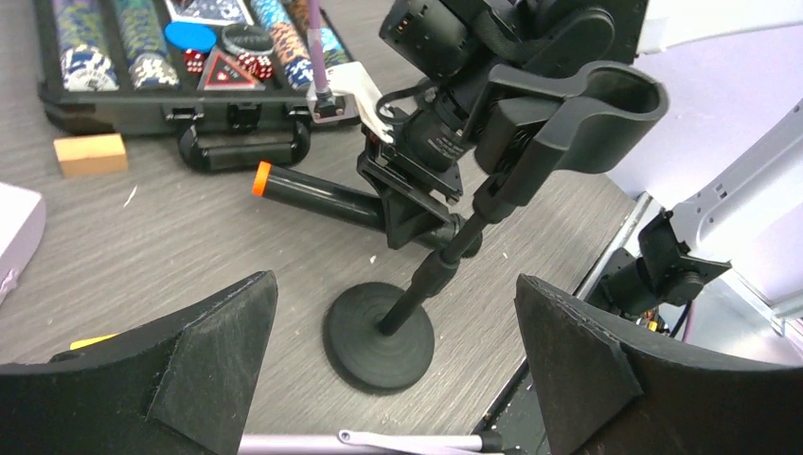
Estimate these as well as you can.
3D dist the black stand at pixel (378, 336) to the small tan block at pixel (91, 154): 307 mm.
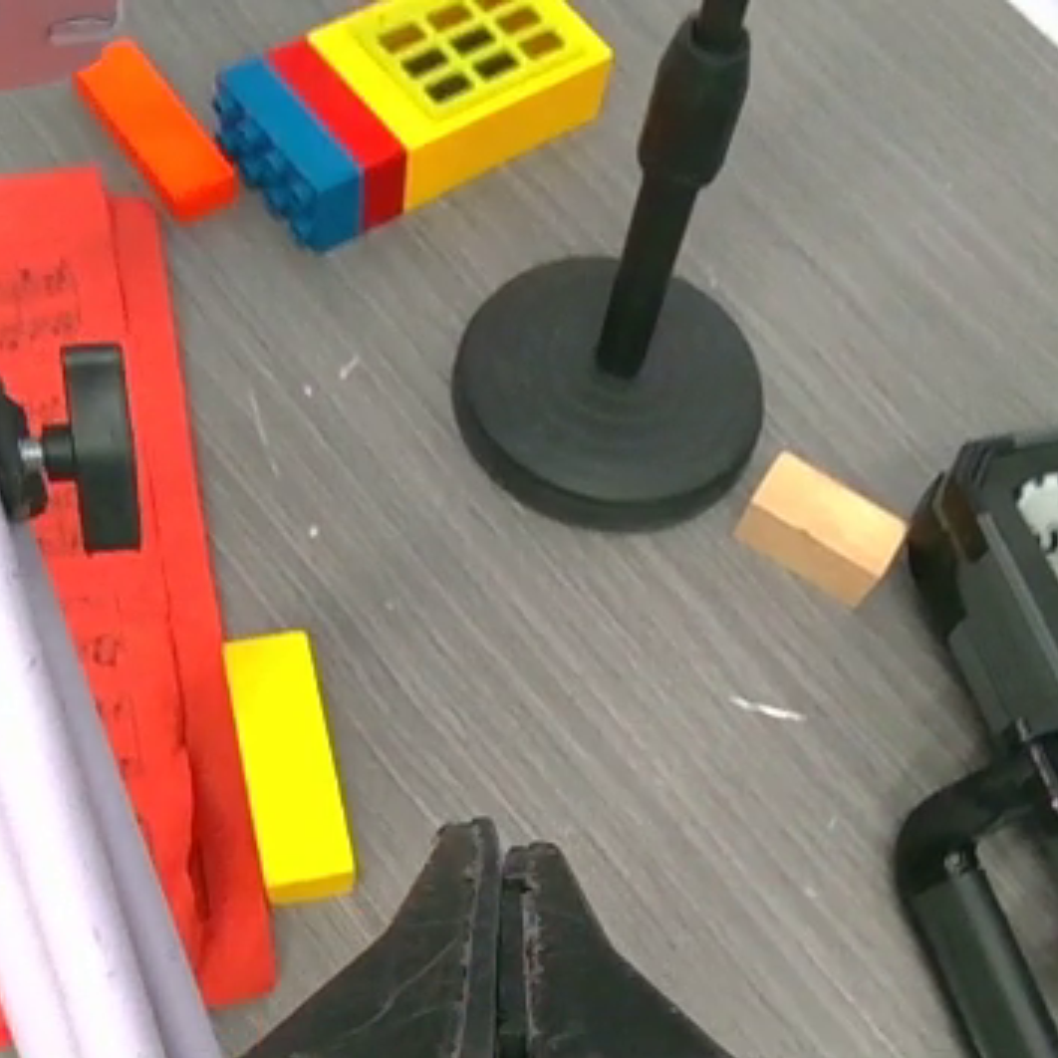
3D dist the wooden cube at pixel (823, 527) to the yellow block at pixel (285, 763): 191 mm.
